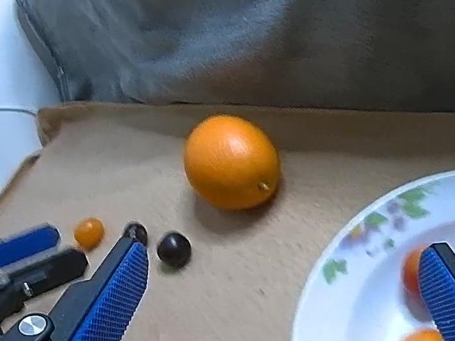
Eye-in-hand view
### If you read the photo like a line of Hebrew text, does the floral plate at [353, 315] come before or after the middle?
before

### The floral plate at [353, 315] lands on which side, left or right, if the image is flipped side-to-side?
left

